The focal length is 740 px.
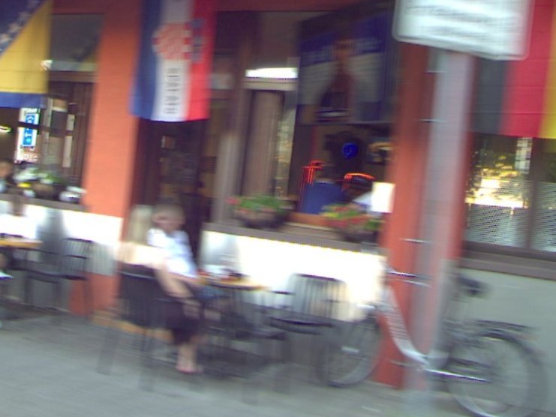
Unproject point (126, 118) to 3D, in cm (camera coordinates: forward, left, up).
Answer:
(766, 161, 91)

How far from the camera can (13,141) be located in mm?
15410

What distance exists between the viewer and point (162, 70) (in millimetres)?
7261

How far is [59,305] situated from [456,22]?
4.89m

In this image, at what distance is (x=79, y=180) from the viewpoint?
817 centimetres

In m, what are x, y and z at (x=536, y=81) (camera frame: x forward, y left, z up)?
(5.80, -1.90, 0.91)

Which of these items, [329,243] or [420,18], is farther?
[329,243]

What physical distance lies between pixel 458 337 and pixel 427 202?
1192 mm

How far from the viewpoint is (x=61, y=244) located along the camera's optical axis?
797 cm

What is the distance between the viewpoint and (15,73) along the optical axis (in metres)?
7.76

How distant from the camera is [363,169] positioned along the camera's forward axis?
14.5m

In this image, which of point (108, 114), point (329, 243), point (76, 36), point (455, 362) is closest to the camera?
point (455, 362)

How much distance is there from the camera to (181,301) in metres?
5.60

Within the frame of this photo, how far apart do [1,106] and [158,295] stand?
12.1ft

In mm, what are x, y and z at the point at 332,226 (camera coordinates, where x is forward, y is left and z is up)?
(6858, -469, -161)

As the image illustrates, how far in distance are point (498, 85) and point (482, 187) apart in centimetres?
99

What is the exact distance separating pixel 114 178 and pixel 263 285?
2.01 meters

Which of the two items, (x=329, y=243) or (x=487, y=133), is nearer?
(x=487, y=133)

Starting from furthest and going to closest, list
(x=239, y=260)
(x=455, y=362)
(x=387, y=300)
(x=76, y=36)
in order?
(x=76, y=36)
(x=239, y=260)
(x=387, y=300)
(x=455, y=362)

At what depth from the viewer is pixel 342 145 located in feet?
48.6

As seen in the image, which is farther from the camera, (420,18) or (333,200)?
(333,200)

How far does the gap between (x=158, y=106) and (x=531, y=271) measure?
3681mm

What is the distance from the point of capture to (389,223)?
6.50 m
